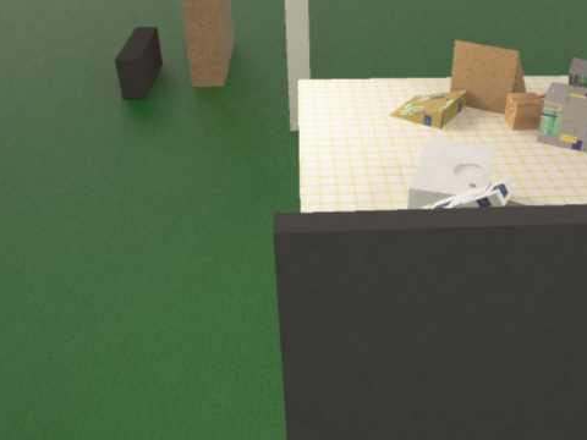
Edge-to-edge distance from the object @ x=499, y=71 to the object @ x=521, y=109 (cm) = 1.3
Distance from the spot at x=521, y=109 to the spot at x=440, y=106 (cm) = 14.9
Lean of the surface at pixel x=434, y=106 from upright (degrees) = 72
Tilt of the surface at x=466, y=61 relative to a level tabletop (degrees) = 90
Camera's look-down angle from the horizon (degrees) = 34
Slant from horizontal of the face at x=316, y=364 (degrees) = 90
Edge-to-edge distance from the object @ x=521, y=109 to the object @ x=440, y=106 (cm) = 8.4
